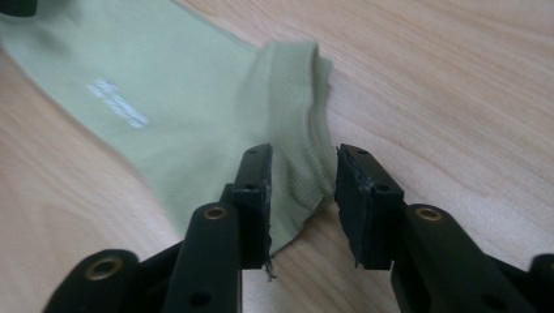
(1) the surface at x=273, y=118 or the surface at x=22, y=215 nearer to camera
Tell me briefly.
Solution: Should be the surface at x=273, y=118.
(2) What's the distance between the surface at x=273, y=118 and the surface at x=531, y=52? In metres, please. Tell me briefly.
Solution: Best guess: 0.129 m.
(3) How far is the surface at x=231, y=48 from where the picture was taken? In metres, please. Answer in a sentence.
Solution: Its depth is about 0.149 m.
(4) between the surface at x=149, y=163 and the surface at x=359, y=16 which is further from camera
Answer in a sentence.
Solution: The surface at x=359, y=16 is more distant.
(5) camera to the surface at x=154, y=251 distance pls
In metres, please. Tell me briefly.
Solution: Roughly 0.117 m from the viewpoint.
